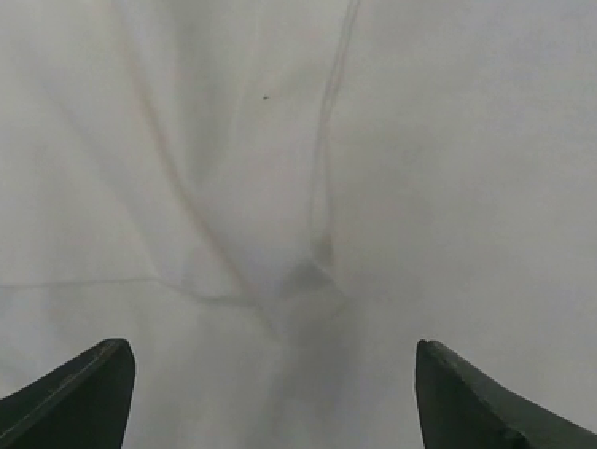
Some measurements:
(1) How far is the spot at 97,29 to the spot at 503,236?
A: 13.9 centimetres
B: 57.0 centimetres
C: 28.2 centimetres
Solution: A
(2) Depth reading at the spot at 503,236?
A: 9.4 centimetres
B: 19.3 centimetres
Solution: B
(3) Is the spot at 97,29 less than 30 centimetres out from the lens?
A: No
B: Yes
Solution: B
